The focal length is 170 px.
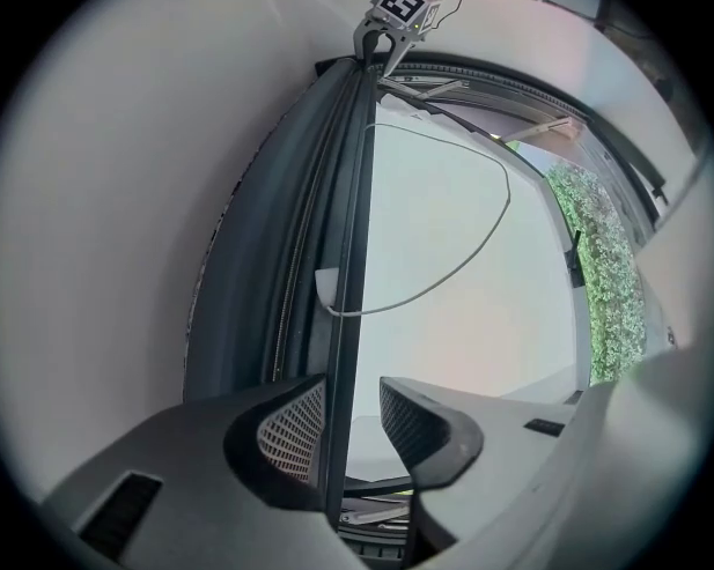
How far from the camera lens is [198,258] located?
5.94 inches

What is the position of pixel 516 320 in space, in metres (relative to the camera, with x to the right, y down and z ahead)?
(0.306, 0.067, 0.263)

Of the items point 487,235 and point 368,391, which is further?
point 487,235

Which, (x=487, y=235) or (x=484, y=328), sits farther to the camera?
(x=487, y=235)

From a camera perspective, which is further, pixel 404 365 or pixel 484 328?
pixel 484 328

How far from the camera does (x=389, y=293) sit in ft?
0.769

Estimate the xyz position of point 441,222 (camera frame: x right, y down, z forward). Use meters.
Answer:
(0.149, -0.111, 0.284)

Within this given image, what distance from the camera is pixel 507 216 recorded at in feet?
1.096

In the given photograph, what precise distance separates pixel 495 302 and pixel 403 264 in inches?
7.46

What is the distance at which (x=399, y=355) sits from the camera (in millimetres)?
215

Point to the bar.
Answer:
(348, 224)

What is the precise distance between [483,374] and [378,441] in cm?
19.0

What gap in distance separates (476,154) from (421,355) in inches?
22.49

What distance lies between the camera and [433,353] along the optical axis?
222 millimetres

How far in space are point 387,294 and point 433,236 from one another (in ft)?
0.436

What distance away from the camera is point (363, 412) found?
18.7 cm

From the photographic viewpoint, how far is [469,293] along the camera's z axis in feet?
0.842

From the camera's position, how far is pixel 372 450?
16.5 cm
